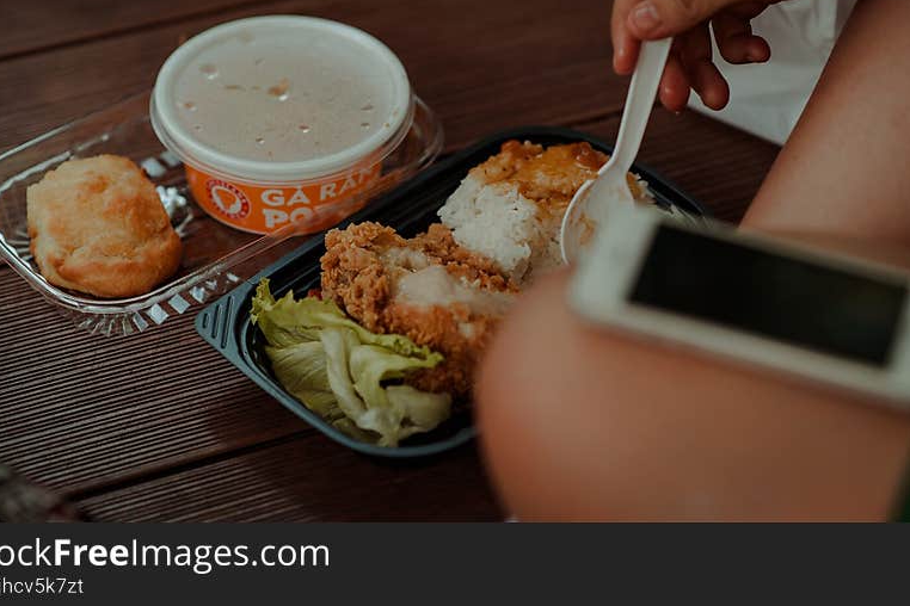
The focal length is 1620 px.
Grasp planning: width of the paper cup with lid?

~126 millimeters

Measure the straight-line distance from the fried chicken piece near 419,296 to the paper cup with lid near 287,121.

~124 millimeters

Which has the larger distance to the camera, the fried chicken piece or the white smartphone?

the fried chicken piece

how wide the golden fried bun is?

~69 millimeters

